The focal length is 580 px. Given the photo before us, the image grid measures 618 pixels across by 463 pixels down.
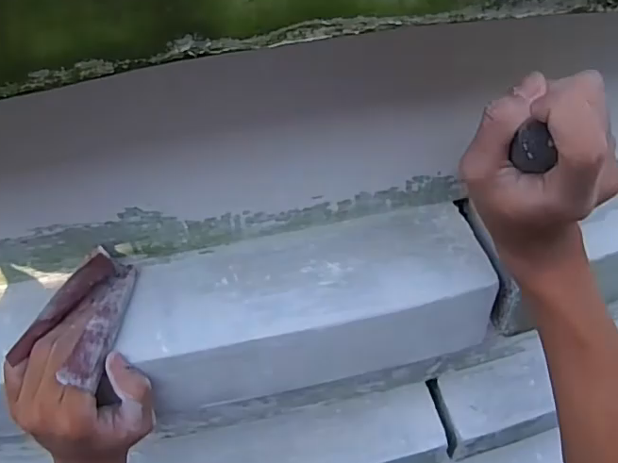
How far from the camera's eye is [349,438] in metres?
0.58

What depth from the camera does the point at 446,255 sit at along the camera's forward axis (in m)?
0.39

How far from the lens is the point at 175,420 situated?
1.900 ft

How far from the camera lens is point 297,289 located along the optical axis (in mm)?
380

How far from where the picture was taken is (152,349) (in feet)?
1.15

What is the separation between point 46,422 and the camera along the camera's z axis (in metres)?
0.31

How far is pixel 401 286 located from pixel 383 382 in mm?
261

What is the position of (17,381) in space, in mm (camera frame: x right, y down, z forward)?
(-185, 97, 328)

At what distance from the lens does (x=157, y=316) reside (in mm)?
371

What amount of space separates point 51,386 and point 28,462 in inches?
13.33

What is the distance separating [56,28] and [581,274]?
309 millimetres

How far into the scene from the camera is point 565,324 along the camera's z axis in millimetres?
321

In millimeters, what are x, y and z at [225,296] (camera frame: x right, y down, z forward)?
(-56, 44, 381)

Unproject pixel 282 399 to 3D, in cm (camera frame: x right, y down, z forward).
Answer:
(-2.8, 17.6, 59.2)

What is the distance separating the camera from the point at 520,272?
322 mm
